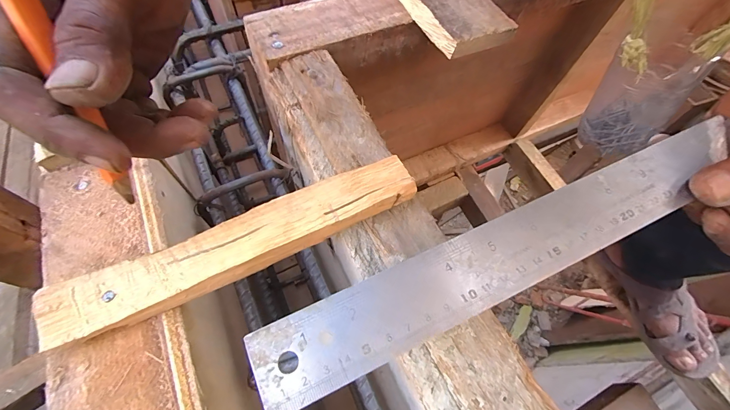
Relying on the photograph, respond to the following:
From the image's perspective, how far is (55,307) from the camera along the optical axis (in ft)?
0.52

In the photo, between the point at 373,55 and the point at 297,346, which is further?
the point at 373,55

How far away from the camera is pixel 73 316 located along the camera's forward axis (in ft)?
0.52

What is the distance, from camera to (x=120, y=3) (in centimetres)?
12.2

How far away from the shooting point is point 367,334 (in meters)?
0.14

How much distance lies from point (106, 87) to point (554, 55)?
64.9 centimetres

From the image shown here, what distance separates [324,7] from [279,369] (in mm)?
304

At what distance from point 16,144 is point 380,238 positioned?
2.47 m

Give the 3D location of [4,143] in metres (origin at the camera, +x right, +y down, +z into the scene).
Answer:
(-1.890, -0.323, 1.677)

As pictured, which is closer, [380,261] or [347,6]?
[380,261]

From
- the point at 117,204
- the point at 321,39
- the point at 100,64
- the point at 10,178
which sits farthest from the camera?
the point at 10,178

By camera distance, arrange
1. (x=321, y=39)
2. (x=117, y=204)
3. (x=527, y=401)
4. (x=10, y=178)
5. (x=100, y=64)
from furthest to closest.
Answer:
(x=10, y=178), (x=321, y=39), (x=117, y=204), (x=527, y=401), (x=100, y=64)

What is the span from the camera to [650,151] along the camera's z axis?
0.18m

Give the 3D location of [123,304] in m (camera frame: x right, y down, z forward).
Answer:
(-0.122, 0.050, 0.162)

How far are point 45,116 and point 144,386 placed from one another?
0.424 feet

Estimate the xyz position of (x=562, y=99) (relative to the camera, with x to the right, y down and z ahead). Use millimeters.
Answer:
(486, -259, 786)

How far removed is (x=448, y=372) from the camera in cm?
16.8

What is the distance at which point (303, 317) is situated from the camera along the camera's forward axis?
144mm

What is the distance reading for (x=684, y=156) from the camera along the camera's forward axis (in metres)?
0.19

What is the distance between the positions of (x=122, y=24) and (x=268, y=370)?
5.91 inches

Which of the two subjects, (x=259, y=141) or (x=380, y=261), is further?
(x=259, y=141)

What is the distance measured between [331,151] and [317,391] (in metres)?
0.15

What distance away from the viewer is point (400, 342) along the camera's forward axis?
0.14 metres
